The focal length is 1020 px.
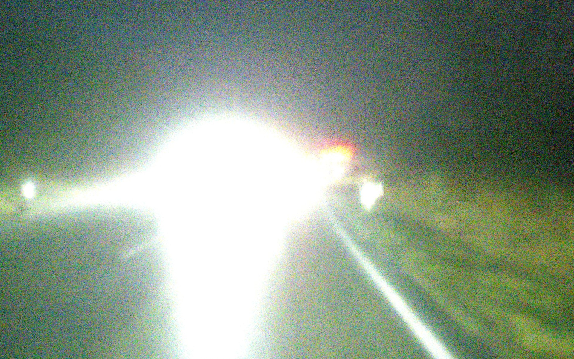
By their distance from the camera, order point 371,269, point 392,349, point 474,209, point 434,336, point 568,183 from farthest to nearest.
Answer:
point 474,209 > point 568,183 > point 371,269 > point 434,336 > point 392,349

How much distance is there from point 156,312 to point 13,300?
2.18 meters

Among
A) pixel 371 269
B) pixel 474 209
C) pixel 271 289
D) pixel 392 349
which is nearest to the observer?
pixel 392 349

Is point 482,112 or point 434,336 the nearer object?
point 434,336

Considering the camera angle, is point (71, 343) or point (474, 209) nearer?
point (71, 343)

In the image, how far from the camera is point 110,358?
25.9 feet

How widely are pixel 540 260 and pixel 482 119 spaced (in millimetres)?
11329

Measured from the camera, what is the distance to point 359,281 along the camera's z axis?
43.9 feet

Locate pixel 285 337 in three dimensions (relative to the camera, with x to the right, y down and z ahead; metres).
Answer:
(0.00, 1.38, 8.87)

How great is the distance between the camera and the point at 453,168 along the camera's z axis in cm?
3031

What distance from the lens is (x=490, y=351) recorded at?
27.5 ft

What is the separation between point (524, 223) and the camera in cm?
2079

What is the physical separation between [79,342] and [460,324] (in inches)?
142

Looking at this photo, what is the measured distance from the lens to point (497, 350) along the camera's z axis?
839 cm

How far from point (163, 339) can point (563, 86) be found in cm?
1262

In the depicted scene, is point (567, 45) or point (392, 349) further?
point (567, 45)

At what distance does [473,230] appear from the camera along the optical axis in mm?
23051

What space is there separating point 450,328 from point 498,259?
25.6 feet

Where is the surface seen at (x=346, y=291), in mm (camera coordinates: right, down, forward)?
(731, 1364, 12130)

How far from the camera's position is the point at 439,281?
12.9m

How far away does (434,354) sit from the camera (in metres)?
8.09

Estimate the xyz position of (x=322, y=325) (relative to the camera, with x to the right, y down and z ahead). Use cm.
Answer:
(34, 136, 933)

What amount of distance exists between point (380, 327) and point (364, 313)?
0.82 metres
